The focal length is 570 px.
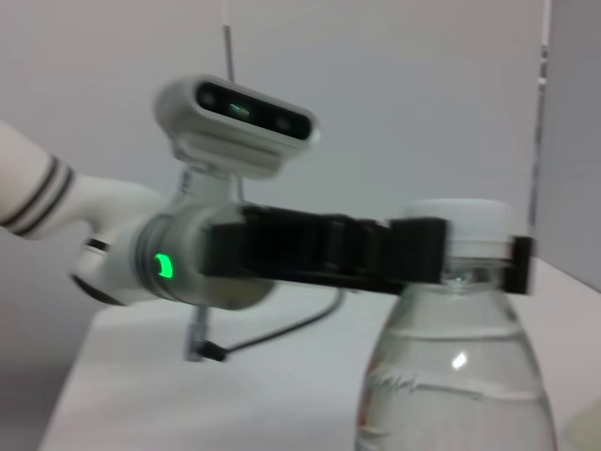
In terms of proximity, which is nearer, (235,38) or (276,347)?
(276,347)

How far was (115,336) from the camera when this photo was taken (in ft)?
2.129

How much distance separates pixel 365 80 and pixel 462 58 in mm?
128

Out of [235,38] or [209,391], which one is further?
[235,38]

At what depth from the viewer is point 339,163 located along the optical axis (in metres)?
0.761

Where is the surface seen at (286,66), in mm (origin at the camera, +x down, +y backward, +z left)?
(-202, -717, 25)

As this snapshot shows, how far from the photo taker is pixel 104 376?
1.859ft

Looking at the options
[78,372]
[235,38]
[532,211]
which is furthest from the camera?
[532,211]

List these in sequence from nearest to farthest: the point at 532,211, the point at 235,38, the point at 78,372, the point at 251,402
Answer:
the point at 251,402
the point at 78,372
the point at 235,38
the point at 532,211

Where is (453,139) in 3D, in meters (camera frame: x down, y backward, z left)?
(-0.117, -0.768, -0.197)

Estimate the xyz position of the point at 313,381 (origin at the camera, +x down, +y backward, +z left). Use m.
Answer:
(0.146, -0.538, -0.006)

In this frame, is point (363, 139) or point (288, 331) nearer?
point (288, 331)

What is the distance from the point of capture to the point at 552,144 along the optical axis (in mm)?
753

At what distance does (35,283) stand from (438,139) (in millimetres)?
557

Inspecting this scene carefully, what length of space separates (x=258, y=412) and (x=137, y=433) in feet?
0.330

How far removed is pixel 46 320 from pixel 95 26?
377 mm

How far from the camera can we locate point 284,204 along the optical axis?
0.769m

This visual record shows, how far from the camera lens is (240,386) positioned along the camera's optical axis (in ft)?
1.754

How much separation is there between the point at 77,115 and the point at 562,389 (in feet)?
1.995

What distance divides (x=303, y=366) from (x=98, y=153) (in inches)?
14.86

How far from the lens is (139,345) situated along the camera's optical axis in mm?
626

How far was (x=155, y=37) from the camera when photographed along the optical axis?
2.251ft

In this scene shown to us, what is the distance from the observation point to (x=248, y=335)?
0.633m
